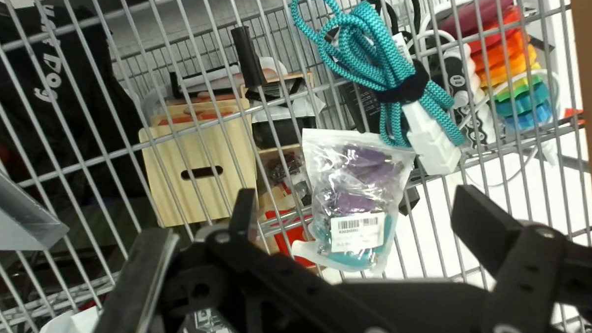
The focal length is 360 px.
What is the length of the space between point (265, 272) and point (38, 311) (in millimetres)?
350

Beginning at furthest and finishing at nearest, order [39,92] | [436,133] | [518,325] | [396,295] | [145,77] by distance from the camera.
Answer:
[145,77]
[39,92]
[436,133]
[396,295]
[518,325]

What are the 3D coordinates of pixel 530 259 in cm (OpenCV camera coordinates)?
(6.2, 2.5, 9.8)

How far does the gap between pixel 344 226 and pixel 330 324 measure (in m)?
0.235

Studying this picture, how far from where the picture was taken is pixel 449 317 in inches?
3.36

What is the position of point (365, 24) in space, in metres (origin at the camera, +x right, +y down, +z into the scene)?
(0.051, -0.104, 0.263)

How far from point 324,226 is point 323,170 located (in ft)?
0.156

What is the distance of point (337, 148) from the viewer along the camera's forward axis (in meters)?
0.316

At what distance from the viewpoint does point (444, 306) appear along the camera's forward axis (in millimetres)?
89

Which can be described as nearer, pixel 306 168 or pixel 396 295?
pixel 396 295

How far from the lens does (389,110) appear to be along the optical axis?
29.2 centimetres

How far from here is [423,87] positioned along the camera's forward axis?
0.272 metres

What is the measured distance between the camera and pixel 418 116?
27.6 centimetres

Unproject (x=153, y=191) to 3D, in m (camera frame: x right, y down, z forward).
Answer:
(-0.211, 0.036, 0.532)

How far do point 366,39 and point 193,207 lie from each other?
0.372m

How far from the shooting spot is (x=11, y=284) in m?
0.325

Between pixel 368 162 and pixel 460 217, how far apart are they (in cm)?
15.9

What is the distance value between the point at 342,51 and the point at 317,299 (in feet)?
0.750

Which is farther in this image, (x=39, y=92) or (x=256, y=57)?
(x=39, y=92)

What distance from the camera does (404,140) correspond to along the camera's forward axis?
301 millimetres

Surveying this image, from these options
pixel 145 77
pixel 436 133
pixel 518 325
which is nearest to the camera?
pixel 518 325

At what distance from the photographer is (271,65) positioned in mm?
728

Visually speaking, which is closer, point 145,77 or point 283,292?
point 283,292
